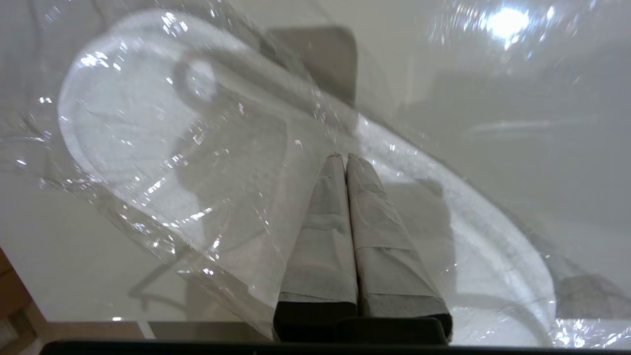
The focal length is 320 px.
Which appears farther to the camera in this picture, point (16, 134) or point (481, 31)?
point (16, 134)

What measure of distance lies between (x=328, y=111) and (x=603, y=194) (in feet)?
0.456

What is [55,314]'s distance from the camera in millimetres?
287

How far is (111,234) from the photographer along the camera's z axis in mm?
239

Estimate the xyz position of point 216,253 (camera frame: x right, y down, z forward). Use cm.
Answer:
(-6.7, 4.7, 21.8)

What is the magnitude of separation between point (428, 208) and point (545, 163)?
0.059 meters

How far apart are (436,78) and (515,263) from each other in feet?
0.344

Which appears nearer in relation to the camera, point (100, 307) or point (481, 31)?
point (481, 31)

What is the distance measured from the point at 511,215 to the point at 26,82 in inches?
12.13

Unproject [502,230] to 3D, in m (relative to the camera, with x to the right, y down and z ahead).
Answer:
(0.099, 0.025, 0.169)

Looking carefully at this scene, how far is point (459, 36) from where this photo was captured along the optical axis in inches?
5.77

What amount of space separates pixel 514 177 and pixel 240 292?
0.591ft

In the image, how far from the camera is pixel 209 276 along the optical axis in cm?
22.6

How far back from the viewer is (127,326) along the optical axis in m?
0.271

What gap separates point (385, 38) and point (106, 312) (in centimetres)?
30.2

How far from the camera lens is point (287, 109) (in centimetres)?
17.9

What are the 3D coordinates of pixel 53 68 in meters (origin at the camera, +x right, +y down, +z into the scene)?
(-0.166, -0.074, 0.202)

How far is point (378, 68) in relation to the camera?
0.521 feet

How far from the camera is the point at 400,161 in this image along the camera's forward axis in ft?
0.565

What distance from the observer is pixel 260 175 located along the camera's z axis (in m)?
0.195

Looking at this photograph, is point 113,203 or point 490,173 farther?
point 113,203
